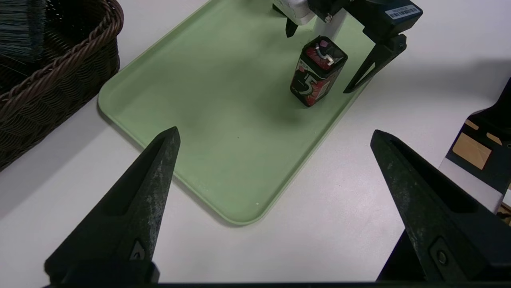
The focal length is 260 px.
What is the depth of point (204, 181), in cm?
31.2
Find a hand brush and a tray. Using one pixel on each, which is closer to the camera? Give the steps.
Hand brush: pixel (22, 41), depth ≈ 25.7 cm
Tray: pixel (204, 85), depth ≈ 35.9 cm
Compare the depths: 25.7 < 35.9
Closer: hand brush
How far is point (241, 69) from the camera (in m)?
0.371
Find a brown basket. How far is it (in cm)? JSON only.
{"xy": [41, 97], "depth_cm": 26.0}
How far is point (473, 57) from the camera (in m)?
0.404
